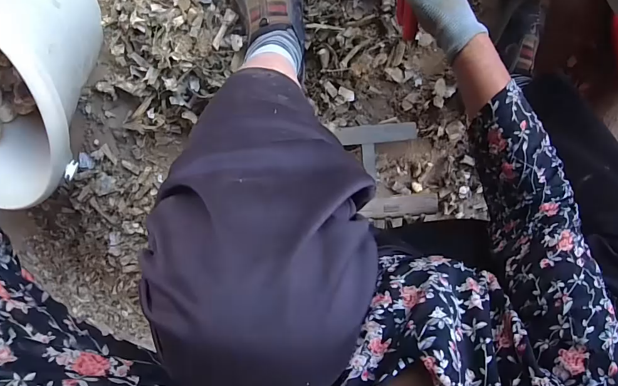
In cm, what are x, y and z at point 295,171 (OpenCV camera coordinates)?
(-0.6, -1.0, 19.0)

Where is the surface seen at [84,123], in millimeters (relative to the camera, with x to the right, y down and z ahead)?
(-421, -127, 631)

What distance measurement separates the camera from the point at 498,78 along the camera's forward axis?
312 mm

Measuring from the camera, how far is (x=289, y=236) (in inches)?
6.25

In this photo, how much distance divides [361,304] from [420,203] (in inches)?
14.03

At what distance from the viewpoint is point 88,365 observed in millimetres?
196

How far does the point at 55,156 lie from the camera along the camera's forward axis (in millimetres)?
357

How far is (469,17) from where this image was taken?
30.8cm

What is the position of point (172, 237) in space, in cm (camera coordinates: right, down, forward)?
(-6.2, 2.1, 17.1)

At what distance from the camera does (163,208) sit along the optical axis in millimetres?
193

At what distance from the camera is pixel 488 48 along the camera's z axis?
12.19 inches

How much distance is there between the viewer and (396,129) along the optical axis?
2.062ft

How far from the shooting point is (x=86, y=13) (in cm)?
43.5

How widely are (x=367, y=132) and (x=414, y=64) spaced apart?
0.136 metres
